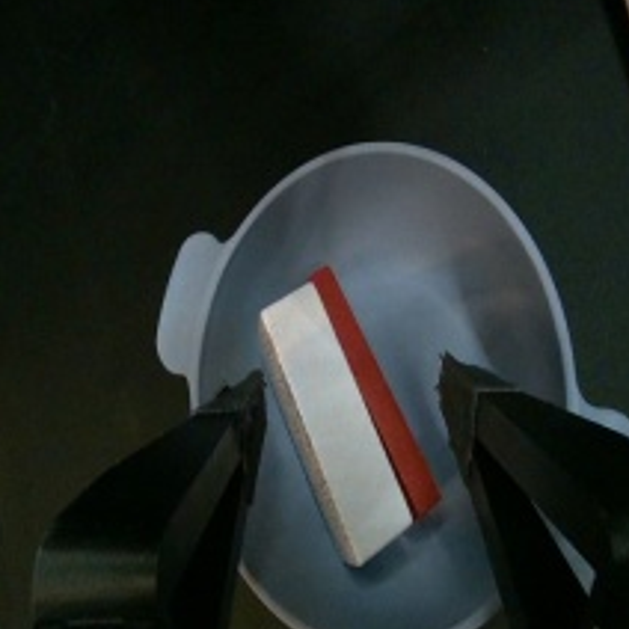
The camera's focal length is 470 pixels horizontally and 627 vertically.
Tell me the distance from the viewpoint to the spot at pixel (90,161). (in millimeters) 260
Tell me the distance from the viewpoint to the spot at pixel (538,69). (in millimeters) 185
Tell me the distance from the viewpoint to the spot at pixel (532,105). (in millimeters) 183
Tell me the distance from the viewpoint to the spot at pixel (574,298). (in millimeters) 170
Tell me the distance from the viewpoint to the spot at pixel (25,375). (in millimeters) 257
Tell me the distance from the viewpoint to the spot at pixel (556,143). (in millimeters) 178
